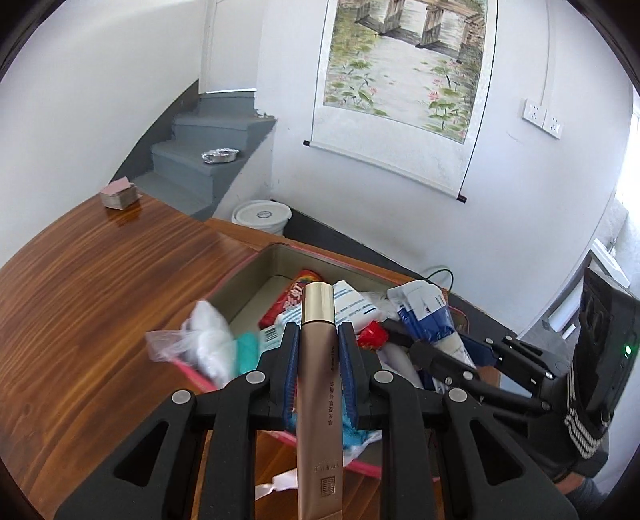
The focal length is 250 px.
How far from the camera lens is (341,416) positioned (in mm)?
87

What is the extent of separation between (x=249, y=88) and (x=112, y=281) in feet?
4.922

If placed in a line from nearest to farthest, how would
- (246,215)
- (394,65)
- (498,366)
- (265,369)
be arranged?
(265,369)
(498,366)
(394,65)
(246,215)

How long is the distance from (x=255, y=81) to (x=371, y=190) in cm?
101.7

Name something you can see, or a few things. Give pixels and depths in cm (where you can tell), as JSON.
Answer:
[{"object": "small pink-topped block", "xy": [119, 195], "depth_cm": 39.8}, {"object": "wooden table", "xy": [80, 288]}, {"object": "pink-rimmed storage box", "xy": [276, 254], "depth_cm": 29.1}, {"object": "rose-gold cosmetic tube", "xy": [319, 384], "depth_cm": 9.4}]

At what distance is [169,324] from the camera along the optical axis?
24.7 centimetres

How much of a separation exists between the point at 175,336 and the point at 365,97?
1.069 metres

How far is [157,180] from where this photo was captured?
1.404 m

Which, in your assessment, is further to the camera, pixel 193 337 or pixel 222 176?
pixel 222 176

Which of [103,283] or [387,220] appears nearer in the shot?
[103,283]

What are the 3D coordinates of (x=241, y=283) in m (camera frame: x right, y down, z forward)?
(-0.081, 0.018, 0.258)

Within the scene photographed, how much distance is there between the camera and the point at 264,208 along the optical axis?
1.311 meters

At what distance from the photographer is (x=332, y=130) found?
1.020 meters

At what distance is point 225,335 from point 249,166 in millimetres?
1264

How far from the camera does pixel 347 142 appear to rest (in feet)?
3.325

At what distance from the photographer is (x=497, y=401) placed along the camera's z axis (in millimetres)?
91

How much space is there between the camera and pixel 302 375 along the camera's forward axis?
0.098 meters

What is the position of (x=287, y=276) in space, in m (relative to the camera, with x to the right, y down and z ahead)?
(-0.035, 0.012, 0.308)
